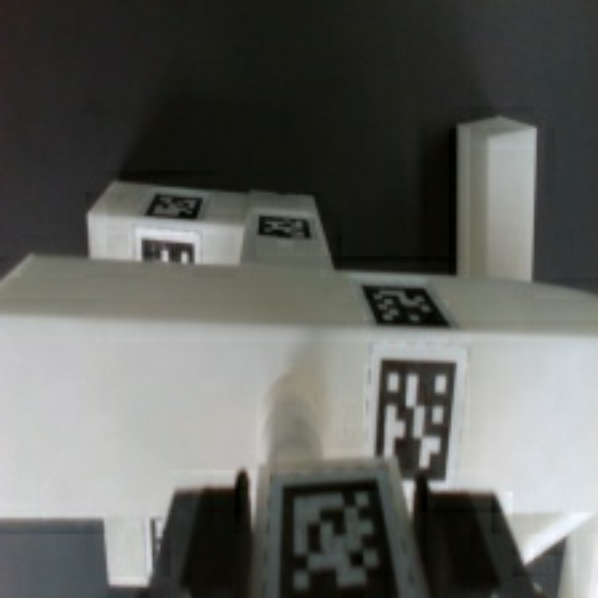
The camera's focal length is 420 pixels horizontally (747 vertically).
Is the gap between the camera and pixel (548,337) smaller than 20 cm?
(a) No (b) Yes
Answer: b
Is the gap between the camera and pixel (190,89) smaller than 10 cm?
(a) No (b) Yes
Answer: a
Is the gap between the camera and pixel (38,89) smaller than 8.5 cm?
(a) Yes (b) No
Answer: b
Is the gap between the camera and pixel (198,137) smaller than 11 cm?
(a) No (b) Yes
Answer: a
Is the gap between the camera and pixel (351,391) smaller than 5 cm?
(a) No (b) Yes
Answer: a
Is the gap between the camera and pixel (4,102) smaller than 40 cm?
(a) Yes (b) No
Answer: a
